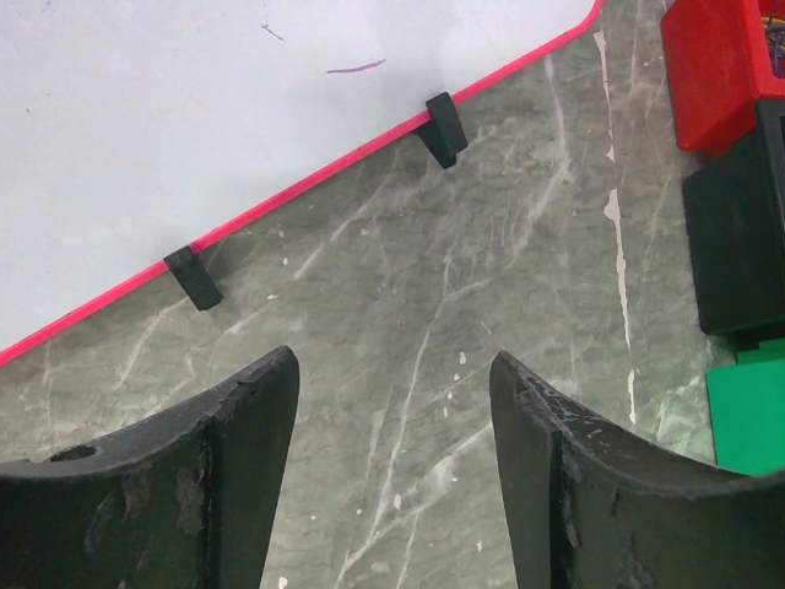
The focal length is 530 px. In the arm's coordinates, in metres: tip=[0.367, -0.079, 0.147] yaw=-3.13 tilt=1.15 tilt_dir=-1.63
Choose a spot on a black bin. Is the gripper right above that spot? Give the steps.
Black bin: at (764, 195)
Going straight down, the gripper lands at: (361, 396)
Error right in the picture ≈ 0.193 m
Error up in the picture ≈ 0.098 m
Picture right, in the arm's axes = (cos(yaw), sin(yaw)) = (cos(-3.13), sin(-3.13)) = (-1.000, -0.012)
Picture up, in the arm's axes = (-sin(yaw), cos(yaw)) = (0.012, -1.000)
Move = error right × picture right + error up × picture up = 0.193 × (-1.000, -0.012) + 0.098 × (0.012, -1.000) = (-0.192, -0.100) m
Target = tip + move = (0.367, -0.079) + (-0.192, -0.100) = (0.175, -0.179) m
Length of the move = √((-0.192)² + (-0.100)²) = 0.216 m
Lined up (within 0.02 m)? 0.216 ≥ 0.02, so no
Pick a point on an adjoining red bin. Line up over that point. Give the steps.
Adjoining red bin: at (713, 36)
Going straight down, the gripper lands at: (361, 396)
Error right in the picture ≈ 0.192 m
Error up in the picture ≈ 0.206 m
Picture right, in the arm's axes = (cos(yaw), sin(yaw)) = (cos(-3.13), sin(-3.13)) = (-1.000, -0.012)
Picture up, in the arm's axes = (-sin(yaw), cos(yaw)) = (0.012, -1.000)
Move = error right × picture right + error up × picture up = 0.192 × (-1.000, -0.012) + 0.206 × (0.012, -1.000) = (-0.190, -0.208) m
Target = tip + move = (0.367, -0.079) + (-0.190, -0.208) = (0.177, -0.287) m
Length of the move = √((-0.190)² + (-0.208)²) = 0.282 m
Lined up before the move (within 0.02 m)? 0.282 ≥ 0.02, so no
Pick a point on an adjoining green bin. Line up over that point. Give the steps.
Adjoining green bin: at (768, 393)
Going straight down, the gripper lands at: (361, 396)
Error right in the picture ≈ 0.200 m
Error up in the picture ≈ 0.002 m
Picture right, in the arm's axes = (cos(yaw), sin(yaw)) = (cos(-3.13), sin(-3.13)) = (-1.000, -0.012)
Picture up, in the arm's axes = (-sin(yaw), cos(yaw)) = (0.012, -1.000)
Move = error right × picture right + error up × picture up = 0.200 × (-1.000, -0.012) + 0.002 × (0.012, -1.000) = (-0.200, -0.004) m
Target = tip + move = (0.367, -0.079) + (-0.200, -0.004) = (0.167, -0.083) m
Length of the move = √((-0.200)² + (-0.004)²) = 0.200 m
Lined up before the move (within 0.02 m)? 0.200 ≥ 0.02, so no
